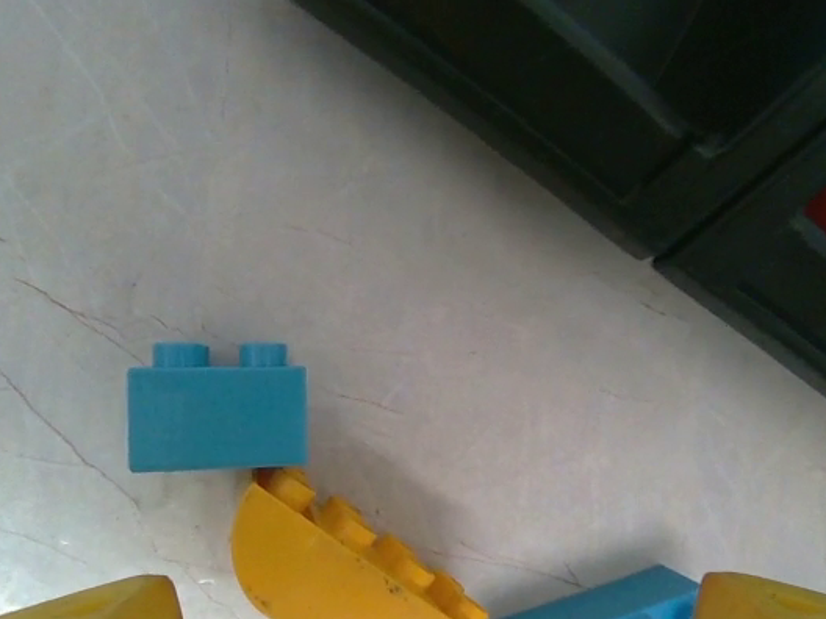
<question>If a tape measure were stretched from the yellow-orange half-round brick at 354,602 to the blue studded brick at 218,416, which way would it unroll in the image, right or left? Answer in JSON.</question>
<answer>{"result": "left"}</answer>
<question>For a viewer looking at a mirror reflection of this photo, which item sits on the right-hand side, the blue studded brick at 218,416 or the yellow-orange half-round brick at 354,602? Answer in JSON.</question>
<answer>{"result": "the blue studded brick"}</answer>
